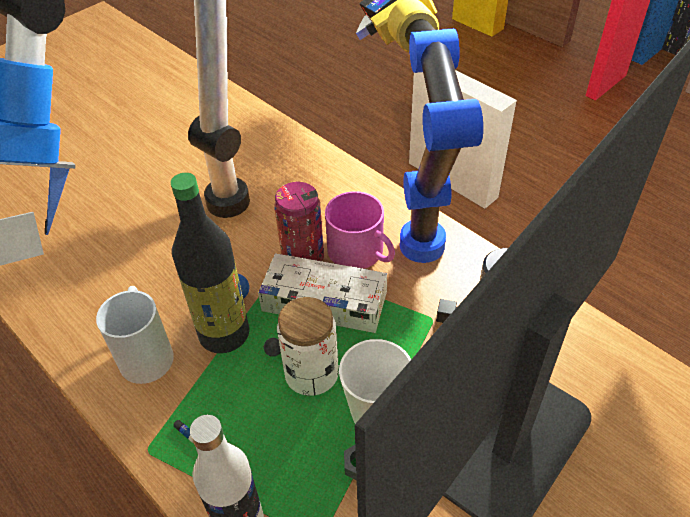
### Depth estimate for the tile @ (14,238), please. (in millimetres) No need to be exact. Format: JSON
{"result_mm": 890}

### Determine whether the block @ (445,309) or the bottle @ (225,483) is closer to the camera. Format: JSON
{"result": "bottle"}

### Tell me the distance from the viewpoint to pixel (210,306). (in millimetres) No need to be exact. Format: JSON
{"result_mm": 924}

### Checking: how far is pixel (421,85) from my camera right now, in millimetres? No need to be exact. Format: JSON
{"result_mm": 2308}

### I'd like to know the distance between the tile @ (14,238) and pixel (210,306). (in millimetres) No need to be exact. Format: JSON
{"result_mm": 263}

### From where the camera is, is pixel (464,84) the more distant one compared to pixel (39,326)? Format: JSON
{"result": true}

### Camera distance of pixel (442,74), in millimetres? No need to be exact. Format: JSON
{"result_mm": 892}

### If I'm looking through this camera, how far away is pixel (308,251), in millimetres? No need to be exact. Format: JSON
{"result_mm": 1067}

